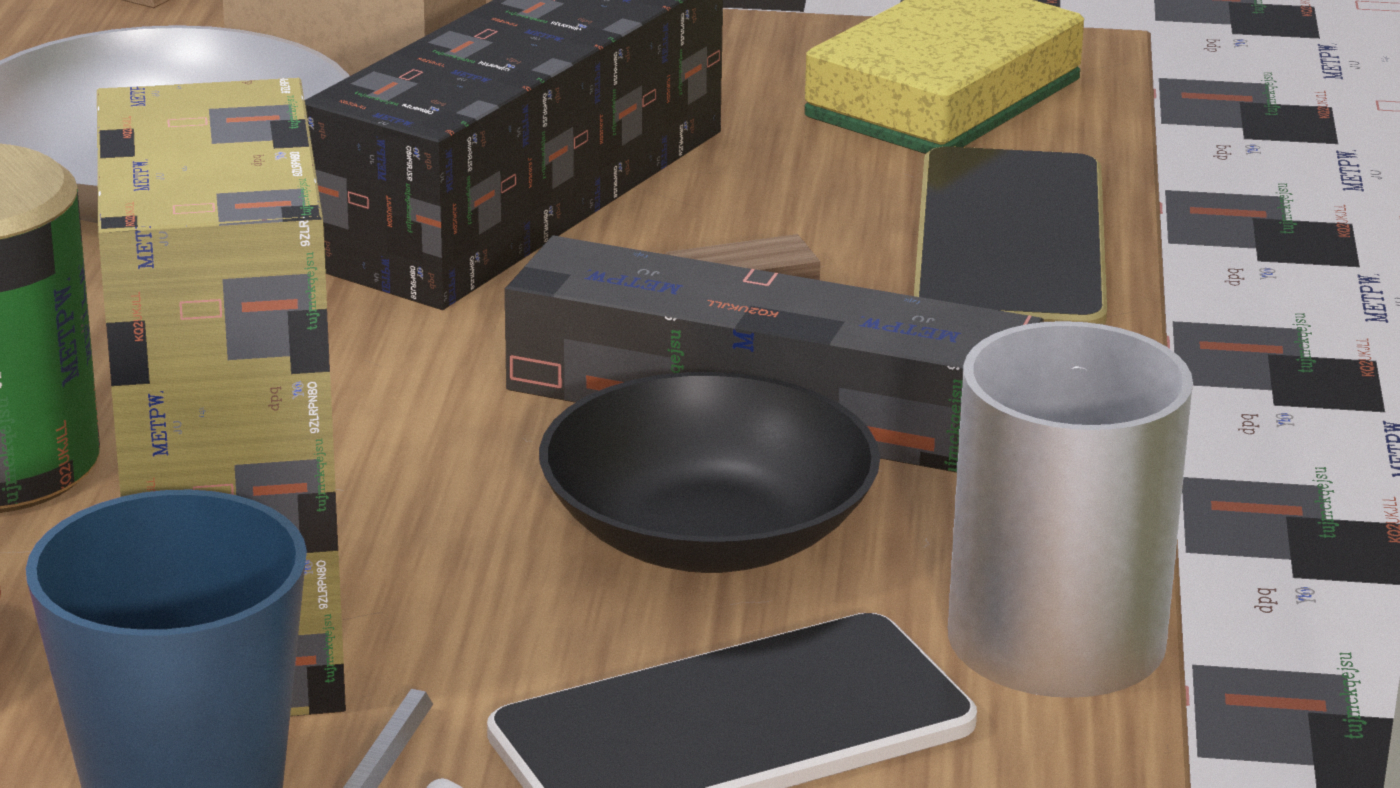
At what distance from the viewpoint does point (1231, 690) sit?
2.15m

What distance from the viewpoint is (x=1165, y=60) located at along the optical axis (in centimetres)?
311.7

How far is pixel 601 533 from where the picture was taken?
1051mm

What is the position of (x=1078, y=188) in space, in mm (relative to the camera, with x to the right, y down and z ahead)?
(157, -85, 1325)

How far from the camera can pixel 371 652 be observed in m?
1.03

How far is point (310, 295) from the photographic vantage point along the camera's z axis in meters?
0.93

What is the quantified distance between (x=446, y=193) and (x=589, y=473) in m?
0.17

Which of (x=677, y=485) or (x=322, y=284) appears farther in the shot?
(x=677, y=485)

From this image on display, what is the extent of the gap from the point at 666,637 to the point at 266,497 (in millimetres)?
152

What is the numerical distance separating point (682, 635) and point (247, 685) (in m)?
0.19

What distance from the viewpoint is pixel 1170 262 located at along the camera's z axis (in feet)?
8.94

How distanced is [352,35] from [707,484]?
0.37 m

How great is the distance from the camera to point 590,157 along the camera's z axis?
130.0 cm

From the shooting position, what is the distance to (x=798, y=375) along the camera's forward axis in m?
1.14

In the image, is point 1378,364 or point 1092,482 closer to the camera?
point 1092,482

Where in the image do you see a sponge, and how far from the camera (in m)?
(942, 69), 1.374 m

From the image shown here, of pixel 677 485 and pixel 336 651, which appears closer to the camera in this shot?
pixel 336 651

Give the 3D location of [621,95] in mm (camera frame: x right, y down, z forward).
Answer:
(-32, -122, 1308)
